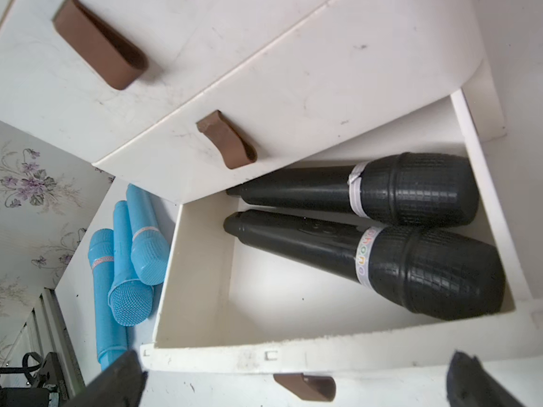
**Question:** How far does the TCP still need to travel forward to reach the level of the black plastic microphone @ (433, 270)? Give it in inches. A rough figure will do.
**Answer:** 3 in.

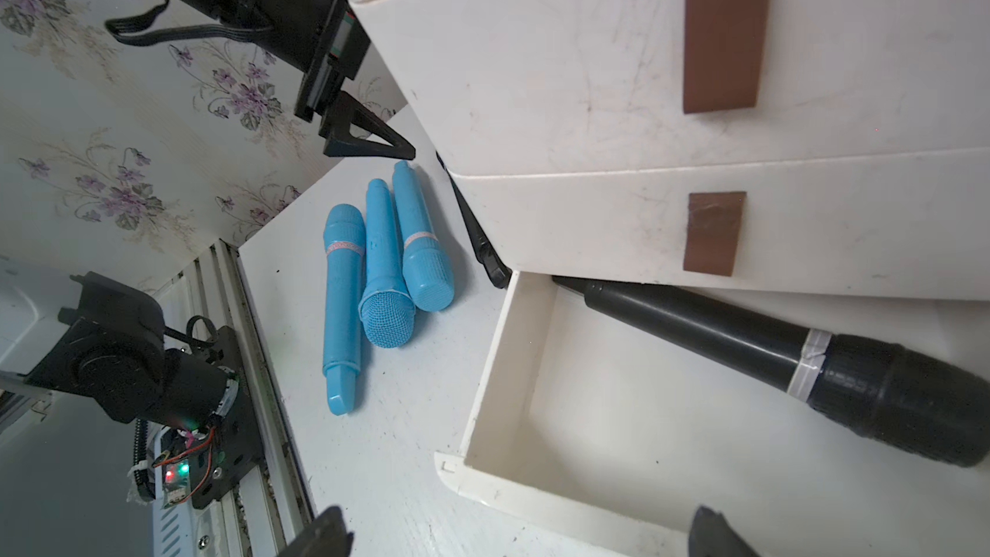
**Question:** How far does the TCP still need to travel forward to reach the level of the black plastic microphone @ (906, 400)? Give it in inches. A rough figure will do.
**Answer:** 3 in.

